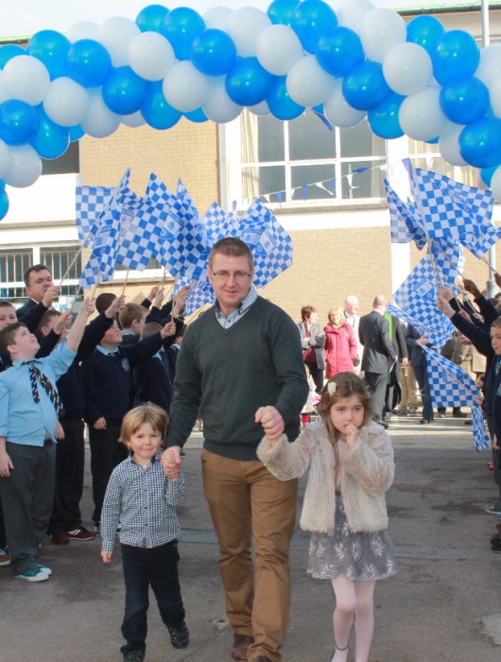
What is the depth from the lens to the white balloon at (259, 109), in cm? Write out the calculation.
Opposite edges: (247, 110), (266, 103)
True size parallel to the image plane ≈ 15.0 cm
Apparent size = sqrt((266 - 247)^2 + (110 - 103)^2) = 20 px
Focal length ≈ 870 px
Depth = focal length * true size / apparent size = 870 * 15.0 / 20 = 652.5 cm
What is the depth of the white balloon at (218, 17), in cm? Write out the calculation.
Opposite edges: (203, 14), (229, 20)
True size parallel to the image plane ≈ 18.1 cm
Apparent size = sqrt((229 - 203)^2 + (20 - 14)^2) = 27 px
Depth = focal length * true size / apparent size = 870 * 18.1 / 27 = 583.2 cm
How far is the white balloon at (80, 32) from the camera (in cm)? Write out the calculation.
Opposite edges: (65, 34), (99, 31)
True size parallel to the image plane ≈ 24.2 cm
Apparent size = sqrt((99 - 65)^2 + (34 - 31)^2) = 34 px
Depth = focal length * true size / apparent size = 870 * 24.2 / 34 = 619.2 cm
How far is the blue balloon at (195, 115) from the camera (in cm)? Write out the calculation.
Opposite edges: (187, 119), (205, 113)
True size parallel to the image plane ≈ 14.3 cm
Apparent size = sqrt((205 - 187)^2 + (119 - 113)^2) = 19 px
Depth = focal length * true size / apparent size = 870 * 14.3 / 19 = 654.8 cm
